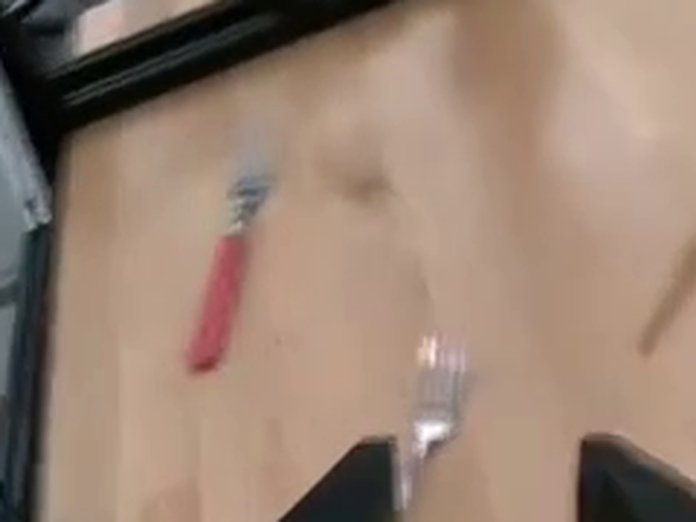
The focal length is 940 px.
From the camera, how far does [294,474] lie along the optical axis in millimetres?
463

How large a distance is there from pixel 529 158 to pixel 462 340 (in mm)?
139

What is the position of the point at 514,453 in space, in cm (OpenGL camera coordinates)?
(7.7, -8.9, -42.8)

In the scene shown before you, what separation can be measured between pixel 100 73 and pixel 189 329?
1.033 ft

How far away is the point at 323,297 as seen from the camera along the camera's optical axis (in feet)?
1.784

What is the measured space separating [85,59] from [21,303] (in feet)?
0.849

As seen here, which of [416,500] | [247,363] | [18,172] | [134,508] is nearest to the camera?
[416,500]

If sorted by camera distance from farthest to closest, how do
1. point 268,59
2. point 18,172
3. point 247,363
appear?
point 268,59 > point 18,172 > point 247,363

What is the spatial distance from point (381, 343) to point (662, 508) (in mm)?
421

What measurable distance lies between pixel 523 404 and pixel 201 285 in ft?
0.753

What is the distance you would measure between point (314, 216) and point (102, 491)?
21.0 centimetres

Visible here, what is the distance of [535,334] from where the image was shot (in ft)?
1.551

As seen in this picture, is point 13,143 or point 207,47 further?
point 207,47

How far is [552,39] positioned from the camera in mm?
642

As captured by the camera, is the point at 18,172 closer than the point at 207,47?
Yes

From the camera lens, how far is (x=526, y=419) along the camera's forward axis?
1.443ft

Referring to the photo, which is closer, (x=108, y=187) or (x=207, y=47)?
(x=108, y=187)

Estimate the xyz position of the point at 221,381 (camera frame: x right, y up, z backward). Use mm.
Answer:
(-70, -67, -525)

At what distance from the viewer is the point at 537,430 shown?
0.432 m

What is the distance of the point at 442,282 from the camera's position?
51.9cm

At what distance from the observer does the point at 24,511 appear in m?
0.508

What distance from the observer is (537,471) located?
1.370 feet

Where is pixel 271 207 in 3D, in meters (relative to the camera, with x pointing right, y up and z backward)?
(-0.049, 0.034, -0.619)
